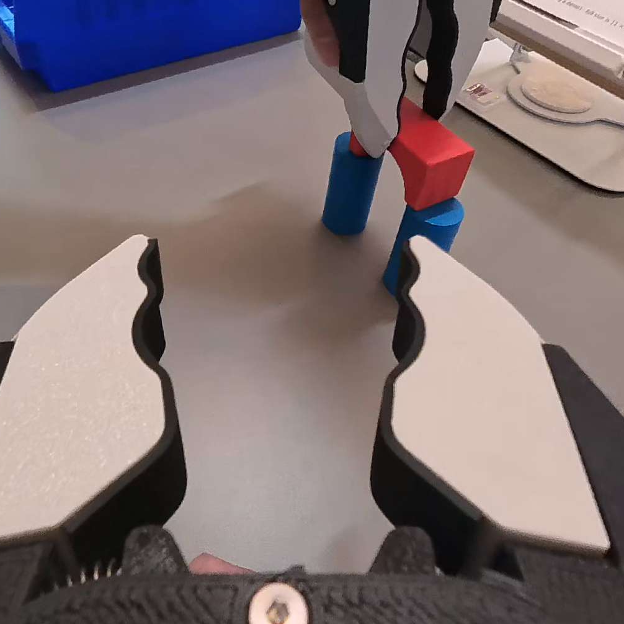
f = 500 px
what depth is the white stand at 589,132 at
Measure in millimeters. About 429mm.
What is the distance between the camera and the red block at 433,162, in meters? About 0.233m.
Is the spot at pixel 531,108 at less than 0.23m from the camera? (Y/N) N.
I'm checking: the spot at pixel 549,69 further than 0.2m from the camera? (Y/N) Y.
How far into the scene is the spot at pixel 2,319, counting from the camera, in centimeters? About 25.9cm.
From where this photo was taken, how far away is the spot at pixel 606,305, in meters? About 0.316m.
